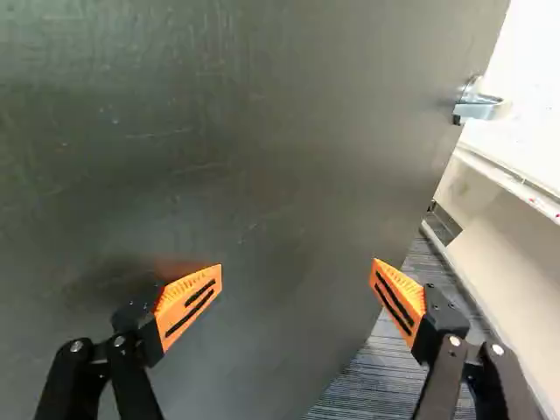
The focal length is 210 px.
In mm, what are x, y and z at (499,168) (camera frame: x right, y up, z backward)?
(1002, 237, -959)

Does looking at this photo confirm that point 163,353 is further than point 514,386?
Yes

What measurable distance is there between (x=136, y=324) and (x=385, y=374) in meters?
1.070

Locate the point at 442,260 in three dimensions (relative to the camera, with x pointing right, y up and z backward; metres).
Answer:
(1.058, -0.283, -1.404)

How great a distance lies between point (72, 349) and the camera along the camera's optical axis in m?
0.097

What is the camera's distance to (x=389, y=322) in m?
1.043

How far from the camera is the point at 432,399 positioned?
7.9cm

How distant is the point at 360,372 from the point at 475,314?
747mm

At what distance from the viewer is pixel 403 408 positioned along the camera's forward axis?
0.760 m

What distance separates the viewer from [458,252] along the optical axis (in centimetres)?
132.2

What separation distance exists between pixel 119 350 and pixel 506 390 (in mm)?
170

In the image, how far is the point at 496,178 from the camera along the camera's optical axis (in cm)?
90.9

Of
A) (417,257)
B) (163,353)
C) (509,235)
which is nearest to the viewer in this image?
(163,353)

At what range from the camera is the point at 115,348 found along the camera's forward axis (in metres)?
0.098

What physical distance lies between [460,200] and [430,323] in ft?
6.340

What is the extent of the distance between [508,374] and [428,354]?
0.032 metres

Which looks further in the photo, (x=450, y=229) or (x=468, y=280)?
(x=450, y=229)

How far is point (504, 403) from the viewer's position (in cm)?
7.5

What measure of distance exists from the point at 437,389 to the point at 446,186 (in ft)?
7.031

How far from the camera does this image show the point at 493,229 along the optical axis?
1114 mm

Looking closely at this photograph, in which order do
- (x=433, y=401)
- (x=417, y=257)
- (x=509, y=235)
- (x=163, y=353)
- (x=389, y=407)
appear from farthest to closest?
(x=417, y=257) → (x=509, y=235) → (x=389, y=407) → (x=163, y=353) → (x=433, y=401)

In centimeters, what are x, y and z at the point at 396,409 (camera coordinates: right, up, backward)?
(41.1, -71.5, -75.6)

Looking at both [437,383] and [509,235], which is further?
[509,235]
